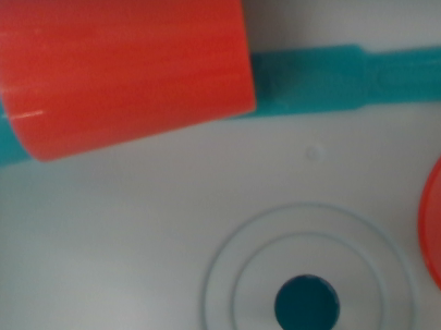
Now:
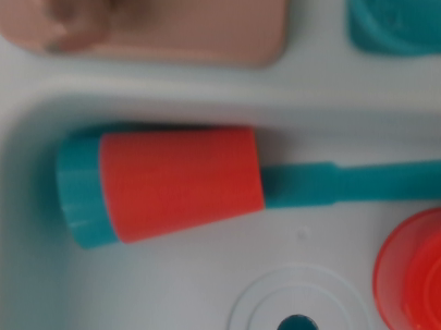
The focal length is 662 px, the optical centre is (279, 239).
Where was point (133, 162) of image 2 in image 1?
[43, 24]
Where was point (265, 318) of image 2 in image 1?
[257, 282]
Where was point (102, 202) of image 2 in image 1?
out of view
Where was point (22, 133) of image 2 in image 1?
out of view
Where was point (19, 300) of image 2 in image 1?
out of view
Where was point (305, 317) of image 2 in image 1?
[317, 278]
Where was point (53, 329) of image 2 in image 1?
out of view
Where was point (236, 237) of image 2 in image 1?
[217, 162]
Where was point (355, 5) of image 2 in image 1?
out of view
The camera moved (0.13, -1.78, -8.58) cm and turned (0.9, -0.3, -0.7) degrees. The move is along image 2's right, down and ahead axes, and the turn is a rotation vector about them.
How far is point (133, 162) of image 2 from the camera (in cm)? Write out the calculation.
Match in image 1: (43, 24)
Lens distortion: small
Without the rotation = (43, 24) rotated by (-0.9, 0.3, 0.7) degrees = (51, 33)
Shift in y = 33 - 162 = -129 px
Pixels from centre = 33 - 239 = -206 px
Depth = (focal length × move down - pixels from centre × move ahead) / shift = (662 × (-1.78) - (-206) × (-8.58)) / (-129) = (-1178.36 - 1767.48) / (-129) = -2945.84 / (-129) = 22.8 cm
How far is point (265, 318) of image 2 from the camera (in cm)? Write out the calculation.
Match in image 1: (257, 282)
Lens distortion: small
Without the rotation = (257, 282) rotated by (-0.9, 0.3, 0.7) degrees = (260, 292)
Shift in y = 292 - 318 = -26 px
Pixels from centre = 292 - 239 = 53 px
Depth = (focal length × move down - pixels from centre × move ahead) / shift = (662 × (-1.78) - 53 × (-8.58)) / (-26) = (-1178.36 - (-454.74)) / (-26) = -723.62 / (-26) = 27.8 cm
